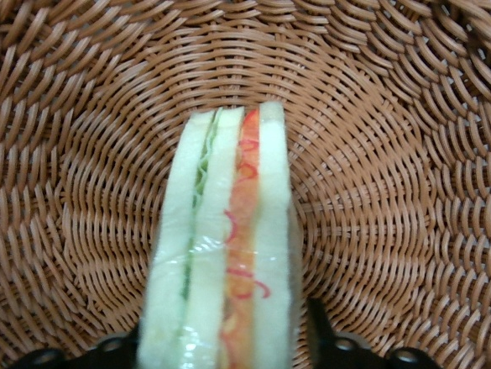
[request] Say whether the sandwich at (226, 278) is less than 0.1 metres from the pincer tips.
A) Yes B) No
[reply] A
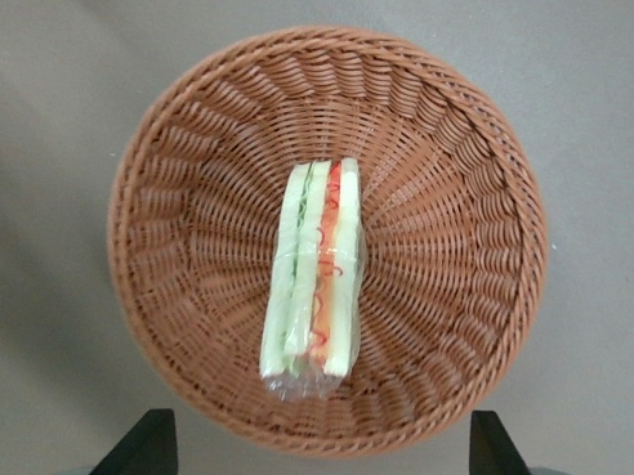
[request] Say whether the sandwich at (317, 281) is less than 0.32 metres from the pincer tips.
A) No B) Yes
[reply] B
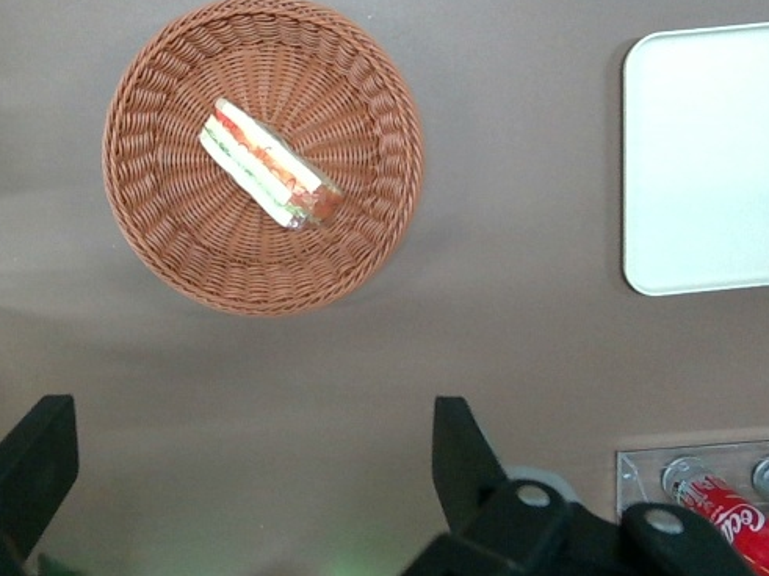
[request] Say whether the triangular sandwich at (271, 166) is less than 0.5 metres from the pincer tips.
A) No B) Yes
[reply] B
